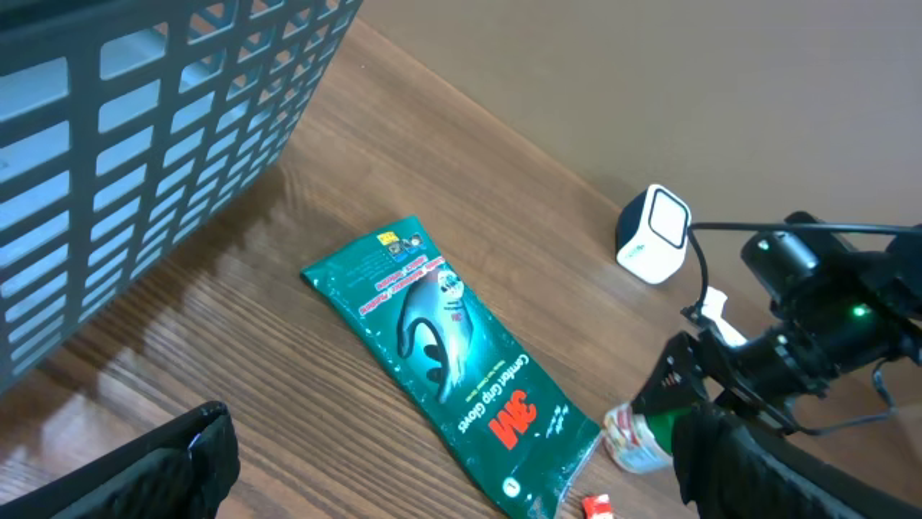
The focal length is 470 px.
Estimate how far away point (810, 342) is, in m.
0.363
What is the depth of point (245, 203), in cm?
41.2
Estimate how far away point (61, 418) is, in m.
0.267
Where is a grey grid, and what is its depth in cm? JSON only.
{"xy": [68, 289], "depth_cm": 23.6}
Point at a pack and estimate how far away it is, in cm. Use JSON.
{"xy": [520, 437], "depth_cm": 41.0}
